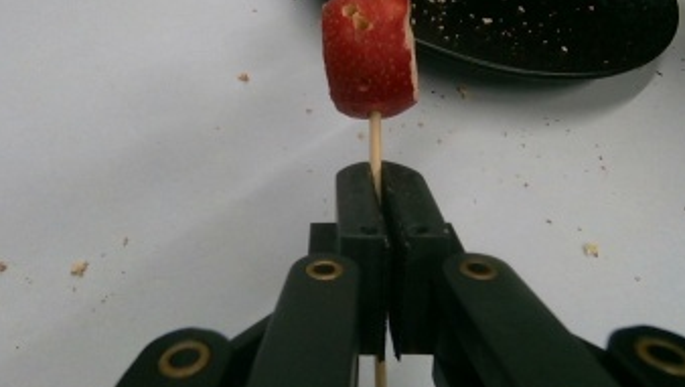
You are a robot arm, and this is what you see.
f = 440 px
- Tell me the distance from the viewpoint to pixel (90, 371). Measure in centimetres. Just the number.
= 11.8
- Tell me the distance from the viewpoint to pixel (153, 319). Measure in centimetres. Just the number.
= 12.8
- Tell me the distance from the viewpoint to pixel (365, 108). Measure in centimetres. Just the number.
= 9.4
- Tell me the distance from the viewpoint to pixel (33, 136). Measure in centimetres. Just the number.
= 15.4
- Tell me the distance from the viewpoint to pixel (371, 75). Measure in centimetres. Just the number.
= 8.6
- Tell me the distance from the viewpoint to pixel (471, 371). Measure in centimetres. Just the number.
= 6.8
